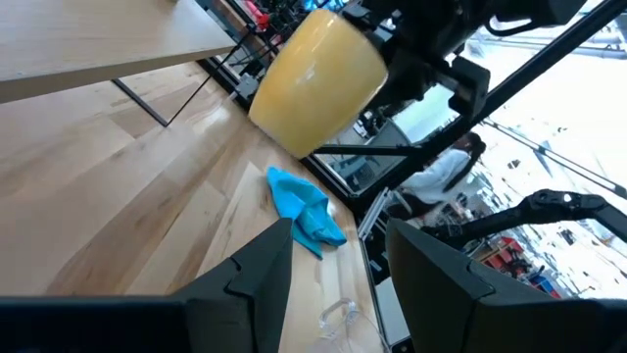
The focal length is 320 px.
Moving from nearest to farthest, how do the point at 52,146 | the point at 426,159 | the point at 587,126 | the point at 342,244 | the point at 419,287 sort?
1. the point at 419,287
2. the point at 52,146
3. the point at 342,244
4. the point at 426,159
5. the point at 587,126

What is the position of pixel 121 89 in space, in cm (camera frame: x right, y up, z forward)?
(-25.4, 11.7, 41.1)

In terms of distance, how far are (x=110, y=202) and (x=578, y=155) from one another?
4285mm

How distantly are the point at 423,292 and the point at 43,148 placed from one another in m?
0.325

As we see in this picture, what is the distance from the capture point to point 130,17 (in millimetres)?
202

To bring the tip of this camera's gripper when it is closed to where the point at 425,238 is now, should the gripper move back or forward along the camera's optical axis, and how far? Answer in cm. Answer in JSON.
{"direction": "back", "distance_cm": 2.2}

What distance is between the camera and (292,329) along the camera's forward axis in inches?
13.85

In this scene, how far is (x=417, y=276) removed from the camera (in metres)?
0.081

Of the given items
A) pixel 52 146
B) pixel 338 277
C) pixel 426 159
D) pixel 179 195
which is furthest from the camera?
pixel 426 159

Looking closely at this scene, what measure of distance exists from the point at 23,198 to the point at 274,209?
326mm

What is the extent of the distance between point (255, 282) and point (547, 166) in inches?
173.89

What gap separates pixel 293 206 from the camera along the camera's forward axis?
52.7 centimetres

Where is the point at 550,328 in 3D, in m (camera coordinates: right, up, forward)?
(0.032, -0.020, 0.042)

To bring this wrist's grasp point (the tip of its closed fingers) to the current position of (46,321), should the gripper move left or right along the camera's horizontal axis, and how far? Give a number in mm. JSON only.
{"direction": "left", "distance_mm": 39}

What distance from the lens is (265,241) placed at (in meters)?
0.084

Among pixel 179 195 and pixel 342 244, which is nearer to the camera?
pixel 179 195

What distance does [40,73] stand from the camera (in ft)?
0.362

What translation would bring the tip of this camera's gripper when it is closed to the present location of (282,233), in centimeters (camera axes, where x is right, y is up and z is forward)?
(-2.0, 0.3, -1.9)

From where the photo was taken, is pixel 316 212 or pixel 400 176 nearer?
pixel 316 212

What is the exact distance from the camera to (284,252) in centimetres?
8.4

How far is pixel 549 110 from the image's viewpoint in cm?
354.5

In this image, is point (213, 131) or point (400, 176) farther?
point (400, 176)

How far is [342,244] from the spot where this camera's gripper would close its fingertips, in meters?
0.507

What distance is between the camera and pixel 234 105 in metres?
0.706

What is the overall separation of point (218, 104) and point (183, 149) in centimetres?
23.5

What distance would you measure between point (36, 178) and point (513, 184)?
4363mm

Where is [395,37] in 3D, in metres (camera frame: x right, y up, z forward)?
(0.081, 0.144, 0.322)
